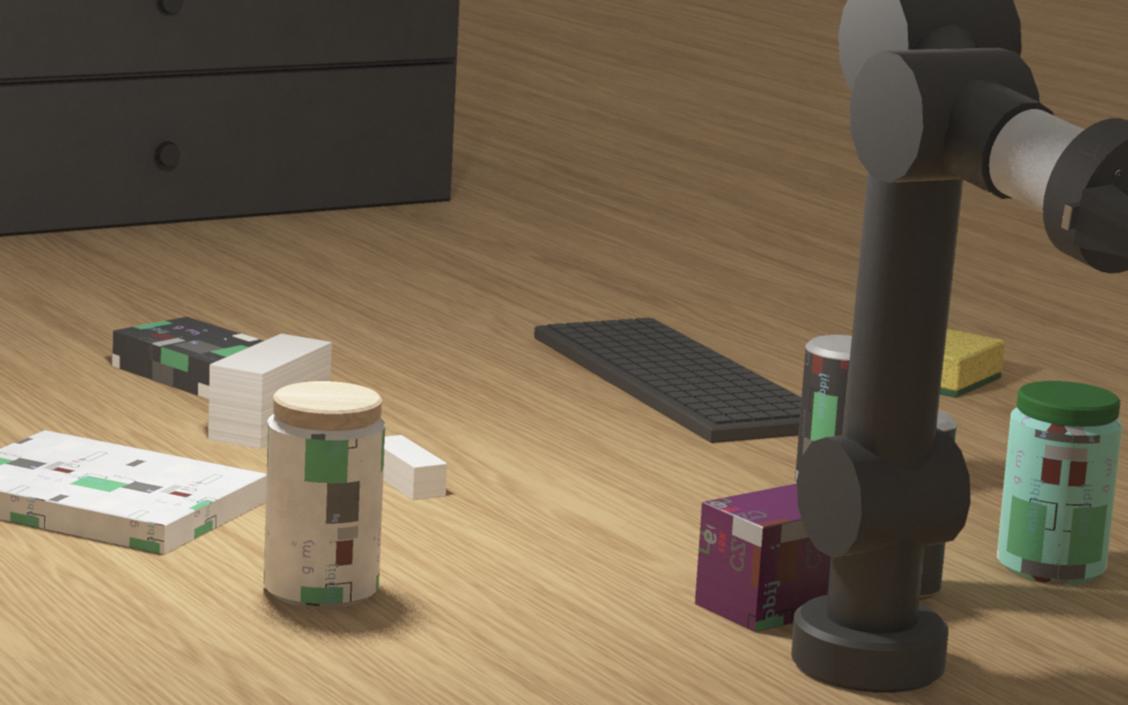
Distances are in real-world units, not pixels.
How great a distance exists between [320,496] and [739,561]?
0.296 metres

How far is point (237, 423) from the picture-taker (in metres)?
2.281

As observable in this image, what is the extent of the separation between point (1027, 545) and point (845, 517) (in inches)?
11.74

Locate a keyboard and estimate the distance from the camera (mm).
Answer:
(679, 378), 2501 mm

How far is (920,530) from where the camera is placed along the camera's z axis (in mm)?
1820

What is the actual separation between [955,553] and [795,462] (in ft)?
0.797

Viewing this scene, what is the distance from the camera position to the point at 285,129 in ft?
10.217

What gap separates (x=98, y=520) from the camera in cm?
203.1

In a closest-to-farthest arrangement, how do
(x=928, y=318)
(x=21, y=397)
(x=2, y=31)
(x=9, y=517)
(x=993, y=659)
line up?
(x=928, y=318) → (x=993, y=659) → (x=9, y=517) → (x=21, y=397) → (x=2, y=31)

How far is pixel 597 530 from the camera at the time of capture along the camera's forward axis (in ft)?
6.967

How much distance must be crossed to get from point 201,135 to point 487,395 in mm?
728

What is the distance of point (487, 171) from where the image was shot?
3.462 metres

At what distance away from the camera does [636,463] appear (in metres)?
2.296

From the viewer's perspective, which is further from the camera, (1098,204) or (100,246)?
(100,246)

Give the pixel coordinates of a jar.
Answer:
[324, 494]

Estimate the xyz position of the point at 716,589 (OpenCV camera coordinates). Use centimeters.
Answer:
(10.8, 16.8, 195.2)

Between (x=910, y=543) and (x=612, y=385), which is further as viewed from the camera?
(x=612, y=385)

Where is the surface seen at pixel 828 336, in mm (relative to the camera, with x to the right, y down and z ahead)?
(216, -13, 2253)

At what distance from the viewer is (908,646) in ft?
5.981
